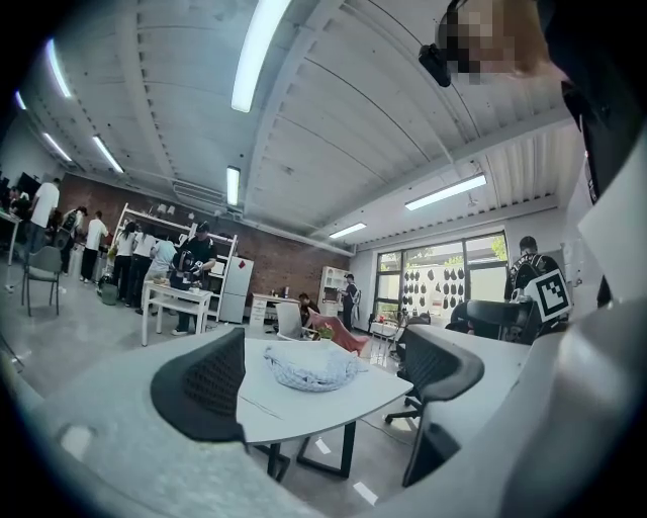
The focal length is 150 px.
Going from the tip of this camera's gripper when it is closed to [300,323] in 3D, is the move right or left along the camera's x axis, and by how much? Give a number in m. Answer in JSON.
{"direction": "left", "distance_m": 0.362}

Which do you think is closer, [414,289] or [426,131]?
[426,131]

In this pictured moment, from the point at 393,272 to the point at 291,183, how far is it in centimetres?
365.6

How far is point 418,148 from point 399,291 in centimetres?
357.5

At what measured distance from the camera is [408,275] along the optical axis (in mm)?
3917

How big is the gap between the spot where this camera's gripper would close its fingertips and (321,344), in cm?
97.1

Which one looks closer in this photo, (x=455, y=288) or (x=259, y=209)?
(x=455, y=288)

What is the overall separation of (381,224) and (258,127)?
3258 mm

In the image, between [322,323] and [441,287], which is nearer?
[322,323]

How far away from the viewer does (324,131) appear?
1.56m

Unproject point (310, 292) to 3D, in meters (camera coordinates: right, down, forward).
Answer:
(-0.507, 1.260, 4.766)

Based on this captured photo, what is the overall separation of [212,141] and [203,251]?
5.652 ft

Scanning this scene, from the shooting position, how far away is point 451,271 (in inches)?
117.28

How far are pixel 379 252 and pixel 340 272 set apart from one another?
1.49 m

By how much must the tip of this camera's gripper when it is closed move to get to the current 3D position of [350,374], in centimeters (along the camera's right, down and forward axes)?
(10.1, 51.3, 48.7)

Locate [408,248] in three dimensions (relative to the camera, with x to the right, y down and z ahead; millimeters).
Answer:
(2380, -147, 4117)

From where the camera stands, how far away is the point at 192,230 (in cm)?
272.9

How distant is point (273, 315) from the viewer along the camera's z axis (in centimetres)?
395.1

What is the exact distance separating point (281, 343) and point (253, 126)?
2.40 m

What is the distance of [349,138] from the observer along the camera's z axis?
161.1 centimetres

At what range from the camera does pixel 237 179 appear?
2.05 m

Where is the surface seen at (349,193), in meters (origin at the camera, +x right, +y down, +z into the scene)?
(0.420, -1.117, 2.729)

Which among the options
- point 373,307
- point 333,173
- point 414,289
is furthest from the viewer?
point 373,307

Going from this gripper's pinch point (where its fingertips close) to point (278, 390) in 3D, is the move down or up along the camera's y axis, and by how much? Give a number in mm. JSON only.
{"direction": "down", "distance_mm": 423}

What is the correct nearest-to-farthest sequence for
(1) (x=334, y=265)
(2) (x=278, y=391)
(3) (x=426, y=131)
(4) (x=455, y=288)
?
(2) (x=278, y=391), (3) (x=426, y=131), (4) (x=455, y=288), (1) (x=334, y=265)

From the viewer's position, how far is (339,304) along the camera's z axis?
15.834 feet

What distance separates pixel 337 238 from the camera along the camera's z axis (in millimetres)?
5104
